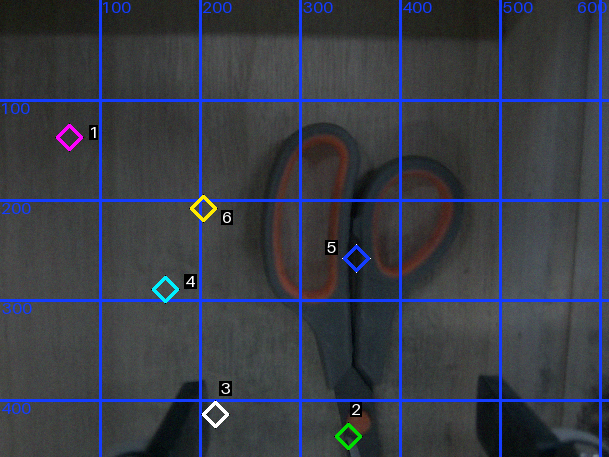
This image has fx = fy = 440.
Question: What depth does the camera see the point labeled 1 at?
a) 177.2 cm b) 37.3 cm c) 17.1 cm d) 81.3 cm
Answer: c

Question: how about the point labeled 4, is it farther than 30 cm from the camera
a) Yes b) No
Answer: b

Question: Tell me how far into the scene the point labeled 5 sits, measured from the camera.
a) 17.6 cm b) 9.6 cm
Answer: a

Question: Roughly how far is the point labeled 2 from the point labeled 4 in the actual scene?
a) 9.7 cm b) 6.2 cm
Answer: a

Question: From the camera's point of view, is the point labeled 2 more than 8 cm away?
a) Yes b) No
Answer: a

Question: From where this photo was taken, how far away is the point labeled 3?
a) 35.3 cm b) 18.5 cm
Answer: b

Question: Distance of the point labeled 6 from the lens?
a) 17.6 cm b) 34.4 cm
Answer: a

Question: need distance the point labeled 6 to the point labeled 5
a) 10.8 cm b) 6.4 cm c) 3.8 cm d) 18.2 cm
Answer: b

